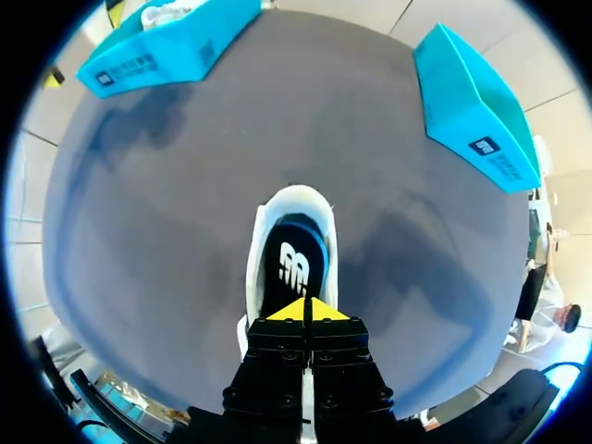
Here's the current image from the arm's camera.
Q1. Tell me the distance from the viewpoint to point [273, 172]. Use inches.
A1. Close to 9.4in.

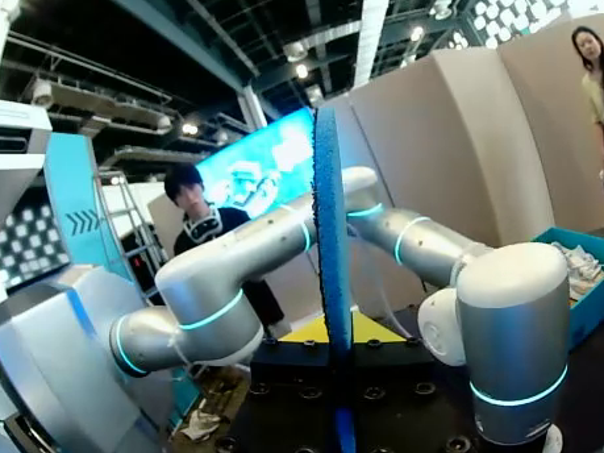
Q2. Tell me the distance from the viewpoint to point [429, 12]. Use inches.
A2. Close to 170.0in.

